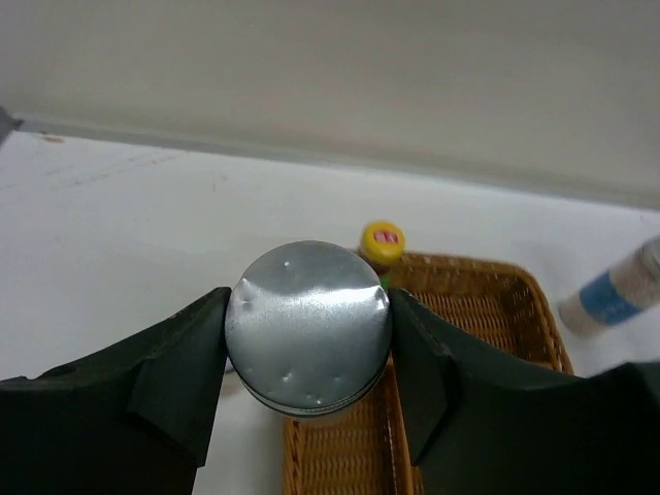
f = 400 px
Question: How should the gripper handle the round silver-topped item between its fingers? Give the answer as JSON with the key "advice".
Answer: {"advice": "Keep a steady, even grip on both sides, and lower it gently onto a clear spot before opening the fingers."}

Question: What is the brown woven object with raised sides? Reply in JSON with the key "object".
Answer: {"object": "wicker basket"}

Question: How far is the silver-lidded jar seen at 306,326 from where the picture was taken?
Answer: 13.7 cm

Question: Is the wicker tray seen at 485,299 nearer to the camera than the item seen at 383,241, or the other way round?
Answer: the item seen at 383,241

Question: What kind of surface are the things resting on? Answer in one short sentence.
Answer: They are on a plain white surface.

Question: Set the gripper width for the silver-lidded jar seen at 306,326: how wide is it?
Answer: 5.6 cm

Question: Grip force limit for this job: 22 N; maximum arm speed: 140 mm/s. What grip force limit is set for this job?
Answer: 22 N

